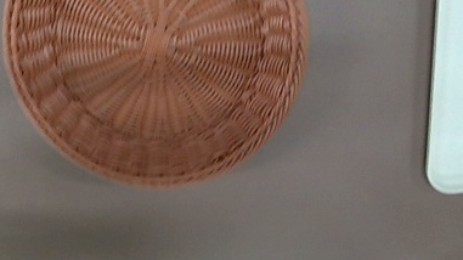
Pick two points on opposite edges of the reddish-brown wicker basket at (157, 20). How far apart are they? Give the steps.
Physical size ≈ 28.5 cm
Edges: (5, 32), (306, 32)
Size in the image = 306 - 5 = 301 px
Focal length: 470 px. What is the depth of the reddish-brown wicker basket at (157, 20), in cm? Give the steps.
Depth = focal length · physical size / size in the image = 470 · 28.5 / 301 = 44.5 cm
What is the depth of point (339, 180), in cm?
56.3
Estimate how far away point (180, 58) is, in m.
0.498
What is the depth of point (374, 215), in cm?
58.0
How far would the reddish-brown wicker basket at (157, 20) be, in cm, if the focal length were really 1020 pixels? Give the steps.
Depth = focal length · physical size / size in the image = 1020 · 28.5 / 301 = 96.6 cm
